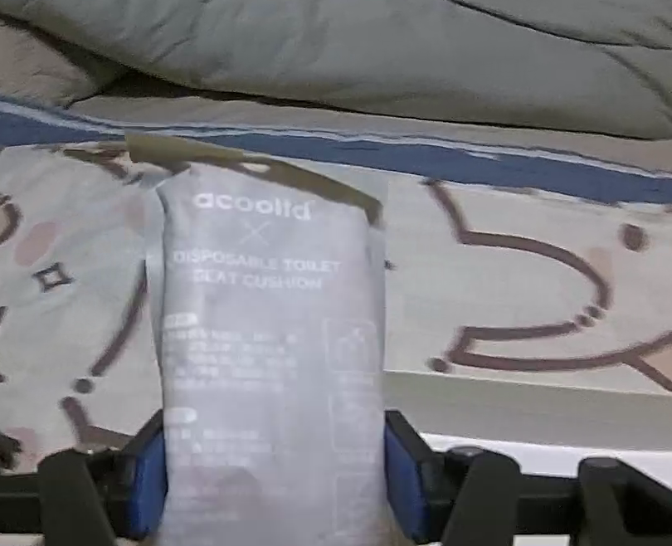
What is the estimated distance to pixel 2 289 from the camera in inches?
16.98

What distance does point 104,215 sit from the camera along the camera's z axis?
481 mm

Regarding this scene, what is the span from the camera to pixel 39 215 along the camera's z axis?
0.488m

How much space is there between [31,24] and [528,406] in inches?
26.48

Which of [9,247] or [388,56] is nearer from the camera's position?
[9,247]

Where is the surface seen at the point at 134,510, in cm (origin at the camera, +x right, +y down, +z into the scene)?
(-3.2, 3.9, 9.1)

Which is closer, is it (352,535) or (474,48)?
(352,535)

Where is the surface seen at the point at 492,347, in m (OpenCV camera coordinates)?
(0.104, 0.049, 0.400)

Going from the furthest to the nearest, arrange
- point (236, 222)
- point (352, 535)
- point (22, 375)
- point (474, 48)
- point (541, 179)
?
point (474, 48) > point (541, 179) > point (22, 375) > point (236, 222) > point (352, 535)

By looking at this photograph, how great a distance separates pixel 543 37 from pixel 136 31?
17.64 inches

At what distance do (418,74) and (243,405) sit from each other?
1.851ft

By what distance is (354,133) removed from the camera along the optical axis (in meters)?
0.608

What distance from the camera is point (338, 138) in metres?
0.582

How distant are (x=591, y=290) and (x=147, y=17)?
529 mm

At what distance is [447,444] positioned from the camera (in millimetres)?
338

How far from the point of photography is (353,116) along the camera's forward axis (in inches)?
25.74

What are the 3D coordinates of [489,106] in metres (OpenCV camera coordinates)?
(0.164, -0.175, 0.626)

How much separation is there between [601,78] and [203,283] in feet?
2.023

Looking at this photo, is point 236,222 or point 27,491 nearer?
point 27,491

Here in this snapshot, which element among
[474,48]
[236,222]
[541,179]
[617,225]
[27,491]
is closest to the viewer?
[27,491]

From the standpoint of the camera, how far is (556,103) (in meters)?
0.616

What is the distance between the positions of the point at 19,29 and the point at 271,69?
31.2 cm

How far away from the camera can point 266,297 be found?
0.132 metres
